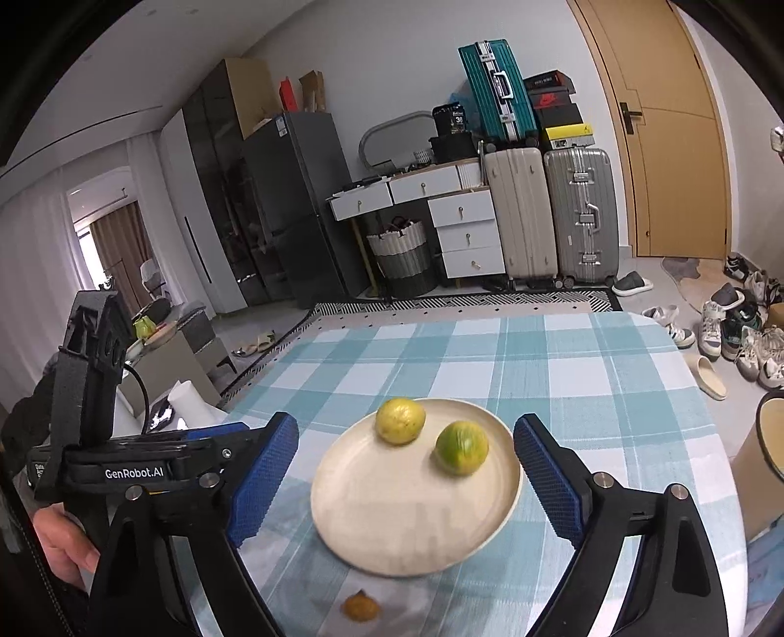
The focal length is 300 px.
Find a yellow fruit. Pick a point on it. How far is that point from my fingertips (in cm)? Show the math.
Where the fingertips would meet: at (408, 422), depth ≈ 12.9 cm
Yellow fruit: at (401, 416), depth ≈ 28.8 cm
Forward = object depth − fingertip depth = 28.8 − 12.9 = 15.9 cm
Right of the fingertips ≈ -0.6 cm
Down from the fingertips ≈ 3.9 cm
Total distance = √(forward² + right² + down²) = √(15.9² + (-0.6)² + 3.9²) = 16.4 cm
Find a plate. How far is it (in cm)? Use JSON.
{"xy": [387, 509], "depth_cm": 24.5}
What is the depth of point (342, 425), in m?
0.370
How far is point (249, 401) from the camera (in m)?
0.477
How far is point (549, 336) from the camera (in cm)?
40.8
